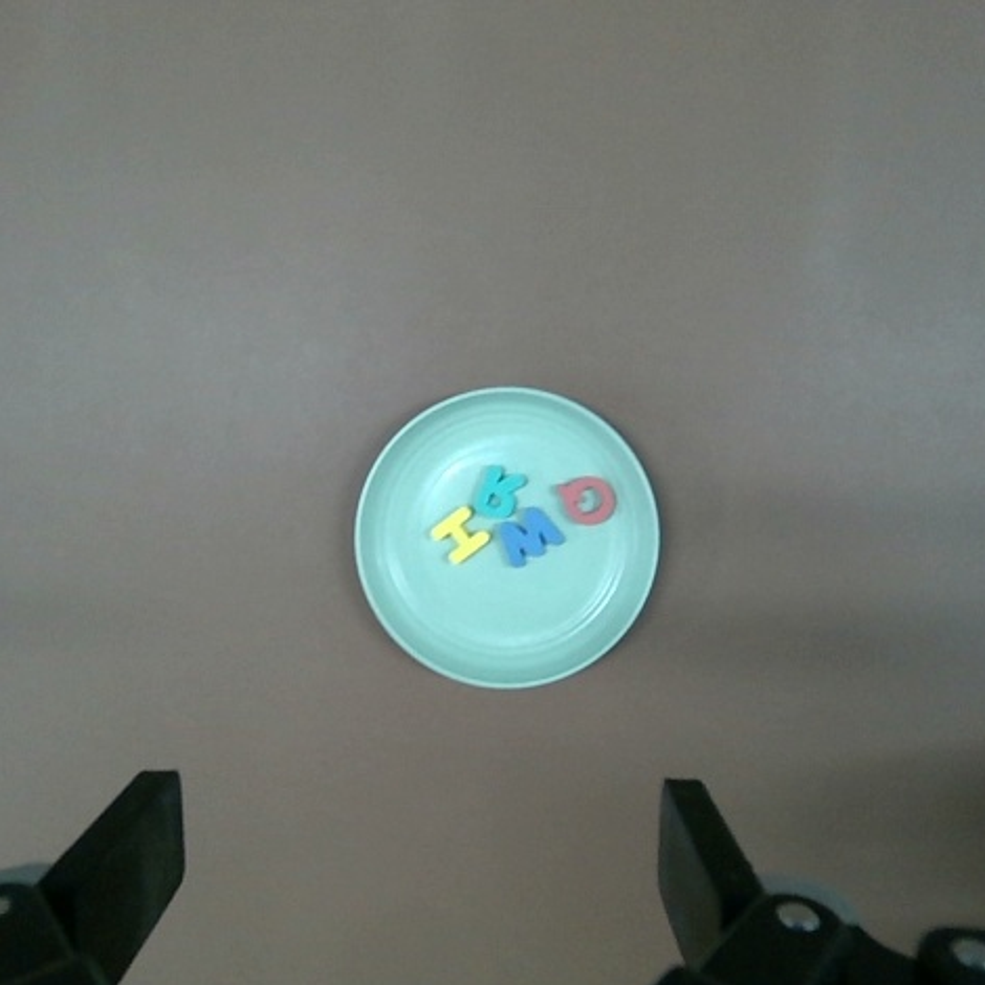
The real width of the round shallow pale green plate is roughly 19.7 centimetres.
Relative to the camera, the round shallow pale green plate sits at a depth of 55.9 centimetres.
